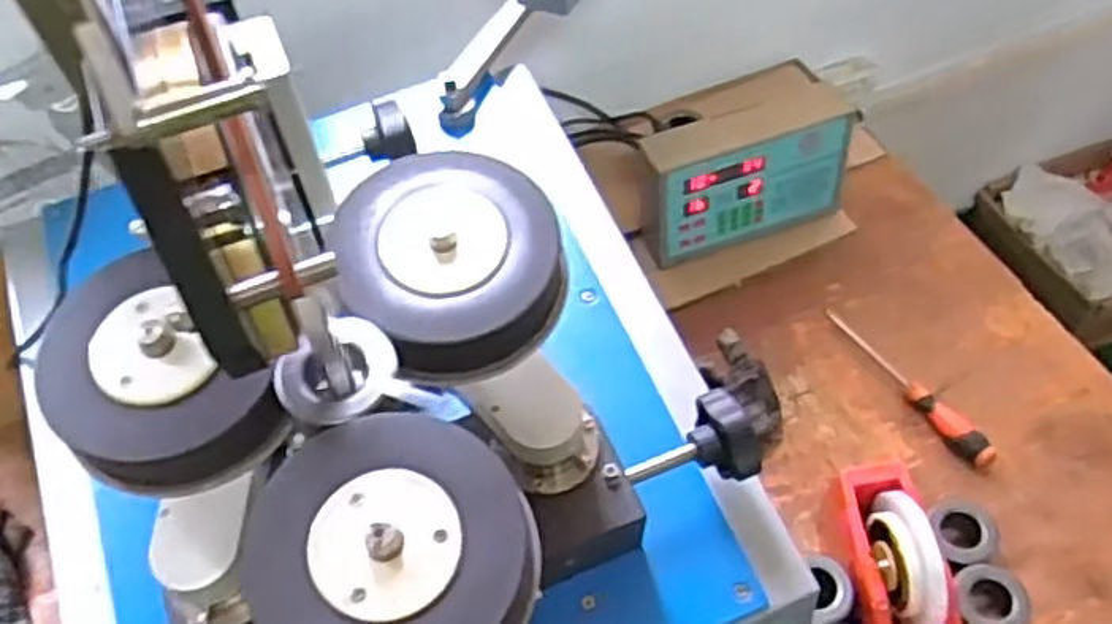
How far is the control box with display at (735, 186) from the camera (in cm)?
106.1
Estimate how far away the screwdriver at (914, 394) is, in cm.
94.8
